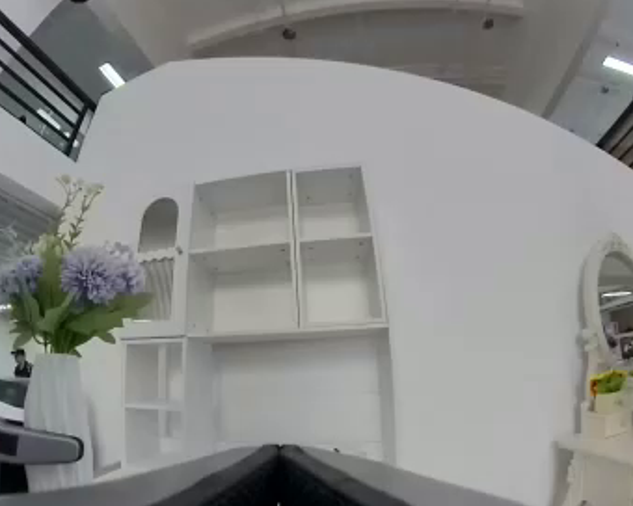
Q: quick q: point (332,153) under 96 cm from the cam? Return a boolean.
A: False
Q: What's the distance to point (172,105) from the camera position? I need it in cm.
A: Estimated at 176.8 cm.
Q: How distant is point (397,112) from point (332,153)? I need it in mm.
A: Approximately 477 mm.
